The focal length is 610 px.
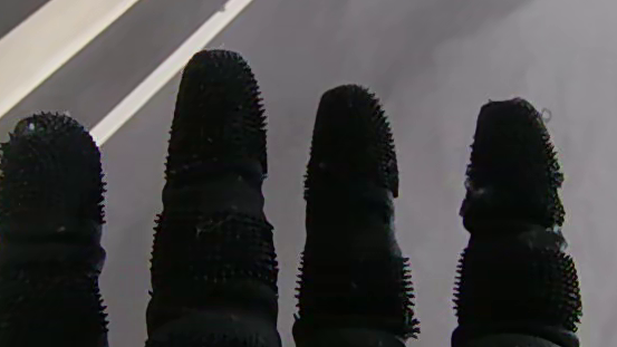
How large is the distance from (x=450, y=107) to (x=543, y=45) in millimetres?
150

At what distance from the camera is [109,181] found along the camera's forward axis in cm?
46.6

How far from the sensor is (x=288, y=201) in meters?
0.521

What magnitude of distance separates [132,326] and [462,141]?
339mm

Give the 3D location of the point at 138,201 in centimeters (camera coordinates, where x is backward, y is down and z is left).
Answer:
(-47.4, 1.9, 12.7)

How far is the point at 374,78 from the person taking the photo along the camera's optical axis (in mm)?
555

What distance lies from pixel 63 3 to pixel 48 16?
14 millimetres

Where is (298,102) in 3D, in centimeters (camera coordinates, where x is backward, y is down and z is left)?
(-52.4, -6.2, 0.8)

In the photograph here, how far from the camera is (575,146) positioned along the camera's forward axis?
2.167 ft

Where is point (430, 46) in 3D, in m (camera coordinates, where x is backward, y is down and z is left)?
(-0.581, -0.124, -0.119)

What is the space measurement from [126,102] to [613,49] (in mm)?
553

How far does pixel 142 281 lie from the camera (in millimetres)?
474

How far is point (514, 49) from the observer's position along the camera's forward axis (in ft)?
2.057

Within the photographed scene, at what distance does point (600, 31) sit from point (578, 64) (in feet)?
0.191

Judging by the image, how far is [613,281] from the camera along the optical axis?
2.225ft

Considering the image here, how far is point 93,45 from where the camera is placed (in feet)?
1.477

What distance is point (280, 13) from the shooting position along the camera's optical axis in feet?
1.693
